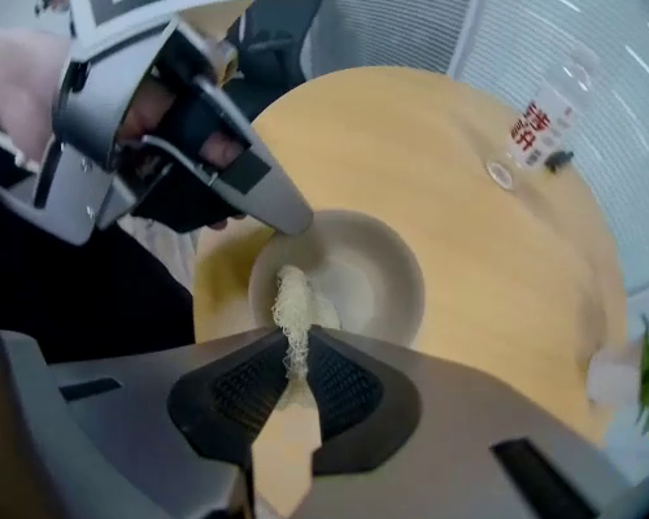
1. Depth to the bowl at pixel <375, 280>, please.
Approximately 16.2 cm.
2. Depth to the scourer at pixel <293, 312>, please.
Approximately 11.9 cm.
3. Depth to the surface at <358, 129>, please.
Approximately 25.7 cm.
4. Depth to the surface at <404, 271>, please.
Approximately 14.7 cm.
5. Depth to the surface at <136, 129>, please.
Approximately 4.9 cm.
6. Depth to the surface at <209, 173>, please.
Approximately 7.3 cm.
